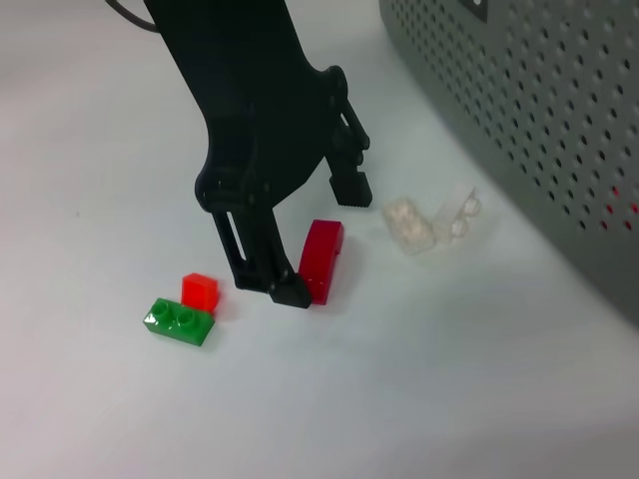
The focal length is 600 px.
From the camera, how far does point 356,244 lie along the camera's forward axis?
0.323m

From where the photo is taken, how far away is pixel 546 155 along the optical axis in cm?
25.6

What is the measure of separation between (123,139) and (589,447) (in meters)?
0.333

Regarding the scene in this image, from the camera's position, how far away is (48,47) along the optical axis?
0.505 m

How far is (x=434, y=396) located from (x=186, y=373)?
0.388 feet

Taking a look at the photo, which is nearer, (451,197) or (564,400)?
(564,400)

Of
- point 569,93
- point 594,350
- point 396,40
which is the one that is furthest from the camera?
point 396,40

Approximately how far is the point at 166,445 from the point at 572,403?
17.6cm

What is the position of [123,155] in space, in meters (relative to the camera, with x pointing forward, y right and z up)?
(0.402, -0.134, 0.058)

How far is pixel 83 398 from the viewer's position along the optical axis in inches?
11.62

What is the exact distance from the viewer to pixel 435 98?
0.352 metres

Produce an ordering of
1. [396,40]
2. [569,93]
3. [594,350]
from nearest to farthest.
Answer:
[569,93] → [594,350] → [396,40]

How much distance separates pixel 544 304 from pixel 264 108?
0.527 feet

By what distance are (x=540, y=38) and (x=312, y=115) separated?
0.090m

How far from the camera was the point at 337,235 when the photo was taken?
311 millimetres

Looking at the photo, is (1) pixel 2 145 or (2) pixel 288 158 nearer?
(2) pixel 288 158

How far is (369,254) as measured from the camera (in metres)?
0.317

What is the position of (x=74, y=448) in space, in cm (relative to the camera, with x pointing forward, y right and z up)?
(28.0, -11.5, -9.4)

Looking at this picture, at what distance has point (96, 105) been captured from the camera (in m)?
0.442

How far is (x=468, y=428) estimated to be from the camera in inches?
9.99

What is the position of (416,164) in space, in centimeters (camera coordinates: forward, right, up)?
(35.1, 5.3, 4.6)

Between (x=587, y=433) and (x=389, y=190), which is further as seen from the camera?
(x=389, y=190)

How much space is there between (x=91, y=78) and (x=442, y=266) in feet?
1.042
